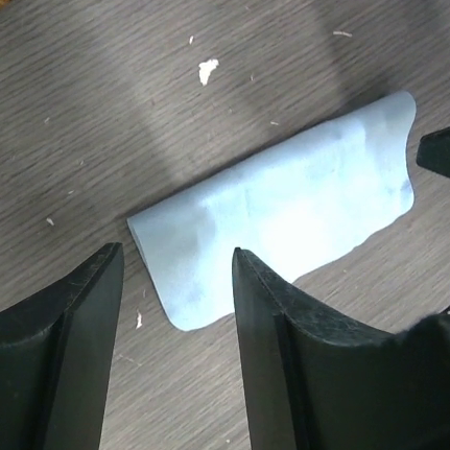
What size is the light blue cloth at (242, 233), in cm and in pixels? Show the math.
Real size: about 13.2 cm
Opposite edges: (152, 279), (404, 153)
Apparent size = sqrt((404 - 152)^2 + (279 - 153)^2) = 282 px
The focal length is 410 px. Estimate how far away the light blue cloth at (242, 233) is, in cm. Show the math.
Distance = focal length * real size / apparent size = 410 * 13.2 / 282 = 19.2 cm
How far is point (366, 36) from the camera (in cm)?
17.9
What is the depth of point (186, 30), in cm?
15.2
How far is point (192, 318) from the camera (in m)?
0.18
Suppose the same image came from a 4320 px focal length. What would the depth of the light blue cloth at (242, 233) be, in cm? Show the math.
Distance = focal length * real size / apparent size = 4320 * 13.2 / 282 = 202.2 cm
